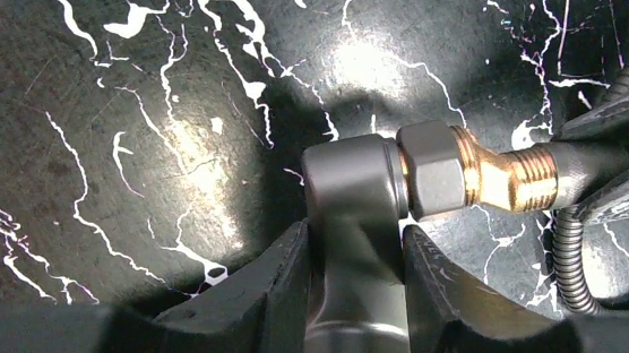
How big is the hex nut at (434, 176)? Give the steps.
Real size ≈ 2.7 cm
Endpoints: (423, 122), (442, 212)
Size in pixels = √((442 - 423)² + (212 - 122)²) = 92 px
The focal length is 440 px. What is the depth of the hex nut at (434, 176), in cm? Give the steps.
Depth = focal length × real size / size in pixels = 440 × 2.7 / 92 = 12.9 cm
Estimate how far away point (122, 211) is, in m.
0.180
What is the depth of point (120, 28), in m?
0.161
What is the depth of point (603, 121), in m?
0.133
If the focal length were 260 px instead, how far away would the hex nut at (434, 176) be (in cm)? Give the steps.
Depth = focal length × real size / size in pixels = 260 × 2.7 / 92 = 7.6 cm
